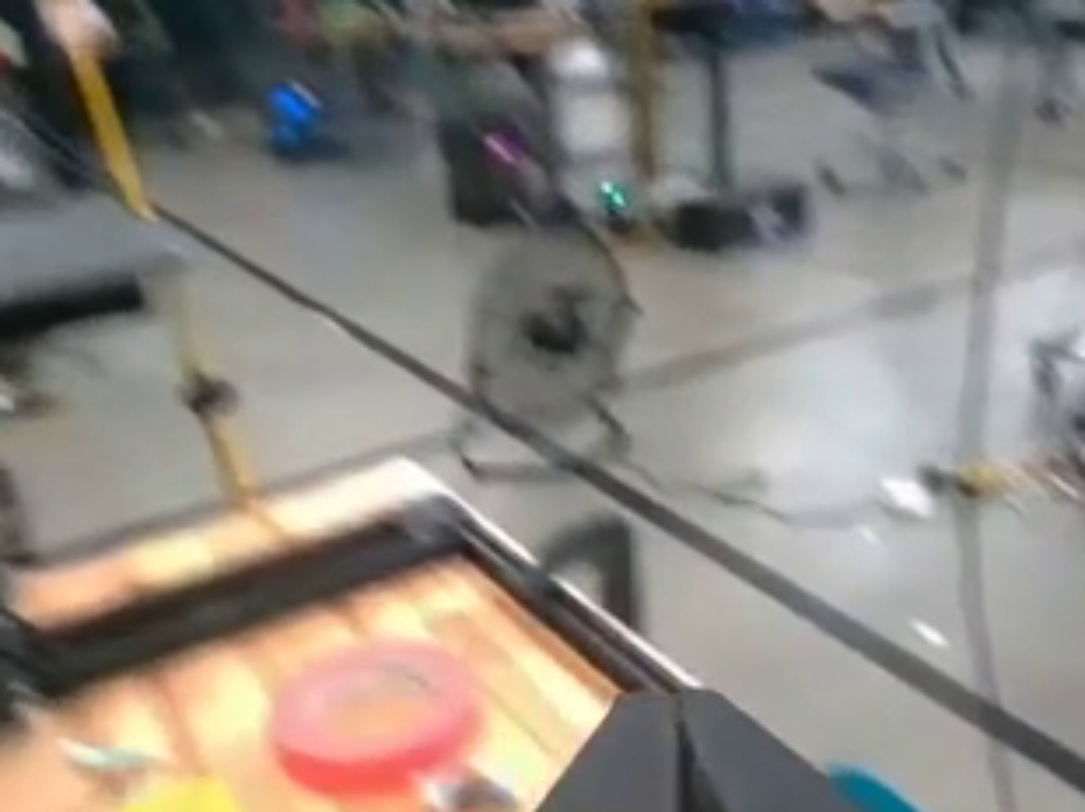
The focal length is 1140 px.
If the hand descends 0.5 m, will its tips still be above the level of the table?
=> no
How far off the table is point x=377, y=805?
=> about 0.000 m
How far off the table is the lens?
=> about 0.433 m
